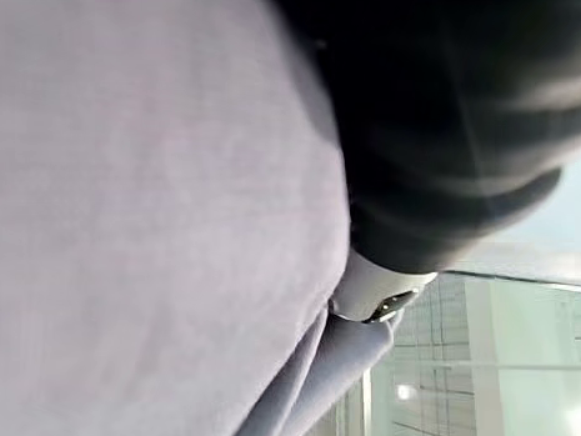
Work out how far point (146, 219) is from the camera's viewpoint. In mm, please.
56 millimetres
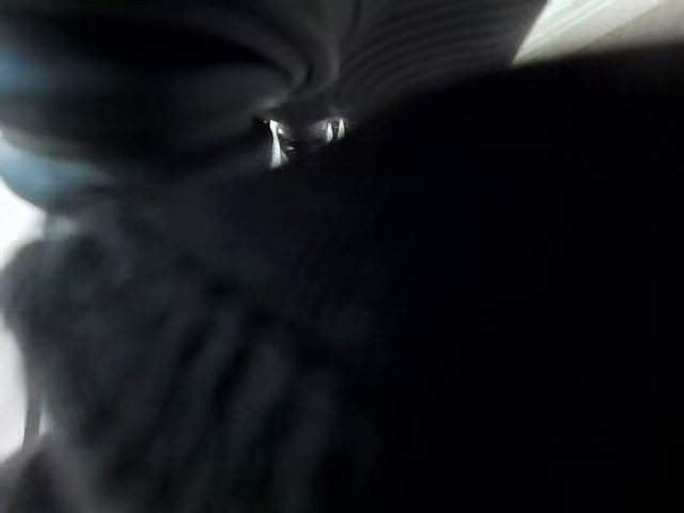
Work out how far point (481, 20) is from the camera's viewpoint. In mm, please.
119 millimetres
